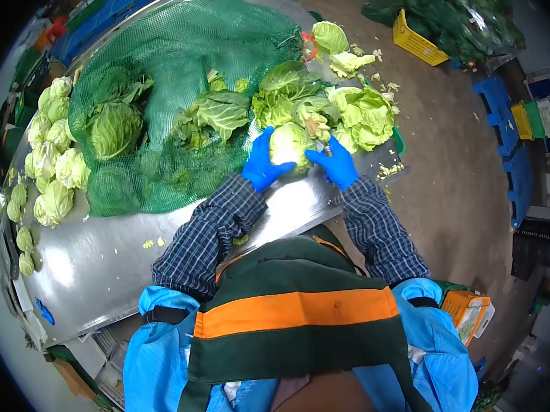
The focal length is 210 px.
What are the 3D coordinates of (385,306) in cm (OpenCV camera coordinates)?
(12.1, 11.2, 19.1)

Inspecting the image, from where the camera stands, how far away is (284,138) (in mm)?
436

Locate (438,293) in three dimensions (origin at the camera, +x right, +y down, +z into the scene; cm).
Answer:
(26.1, 14.1, 24.4)

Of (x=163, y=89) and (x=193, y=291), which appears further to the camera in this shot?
(x=163, y=89)

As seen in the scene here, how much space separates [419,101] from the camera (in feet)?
4.470

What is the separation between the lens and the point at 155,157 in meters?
0.453

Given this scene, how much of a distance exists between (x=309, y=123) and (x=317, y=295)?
0.344m

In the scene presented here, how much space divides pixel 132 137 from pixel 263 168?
399 millimetres

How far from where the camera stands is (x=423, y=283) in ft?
0.837

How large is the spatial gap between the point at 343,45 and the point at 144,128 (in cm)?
67.1

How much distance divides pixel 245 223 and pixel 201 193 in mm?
195

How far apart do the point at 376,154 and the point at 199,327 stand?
607 millimetres

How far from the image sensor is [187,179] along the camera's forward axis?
0.498m

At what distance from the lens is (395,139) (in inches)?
42.38

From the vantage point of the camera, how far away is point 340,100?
486 mm

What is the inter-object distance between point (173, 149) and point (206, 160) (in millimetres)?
90

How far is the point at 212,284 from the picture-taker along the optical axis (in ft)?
1.098

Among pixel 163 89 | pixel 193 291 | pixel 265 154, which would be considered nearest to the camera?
pixel 193 291

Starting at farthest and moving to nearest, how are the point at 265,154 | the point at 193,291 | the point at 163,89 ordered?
the point at 163,89 > the point at 265,154 > the point at 193,291

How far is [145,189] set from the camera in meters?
0.477

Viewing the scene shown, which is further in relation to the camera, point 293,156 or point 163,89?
point 163,89

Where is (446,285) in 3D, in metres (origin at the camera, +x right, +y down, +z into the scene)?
(1.393, 0.652, 1.218)
